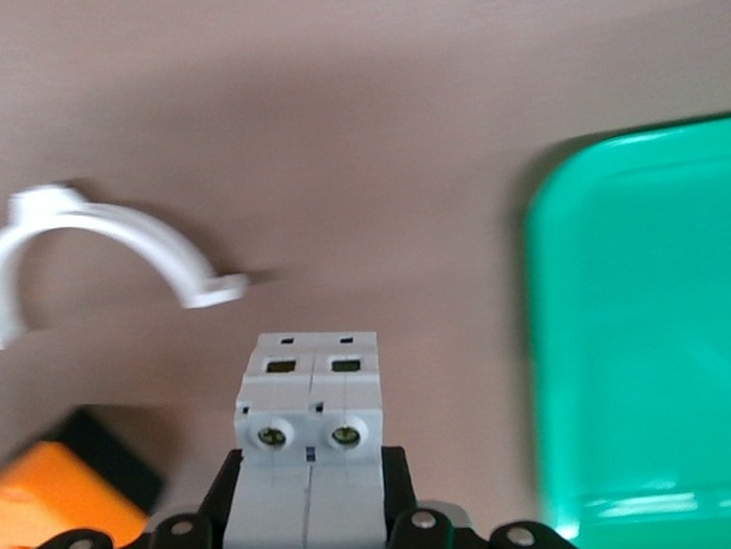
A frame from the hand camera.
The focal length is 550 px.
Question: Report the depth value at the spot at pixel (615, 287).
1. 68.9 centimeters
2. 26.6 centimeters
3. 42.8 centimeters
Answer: 2

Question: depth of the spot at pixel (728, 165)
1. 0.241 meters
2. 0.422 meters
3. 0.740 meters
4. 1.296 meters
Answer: 1

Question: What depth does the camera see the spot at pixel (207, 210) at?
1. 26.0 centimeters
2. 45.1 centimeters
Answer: 1

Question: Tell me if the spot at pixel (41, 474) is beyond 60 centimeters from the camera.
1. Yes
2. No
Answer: 2

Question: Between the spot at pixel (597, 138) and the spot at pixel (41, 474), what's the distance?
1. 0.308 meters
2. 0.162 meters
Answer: 1

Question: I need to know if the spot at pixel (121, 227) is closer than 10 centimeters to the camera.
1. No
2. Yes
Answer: 1

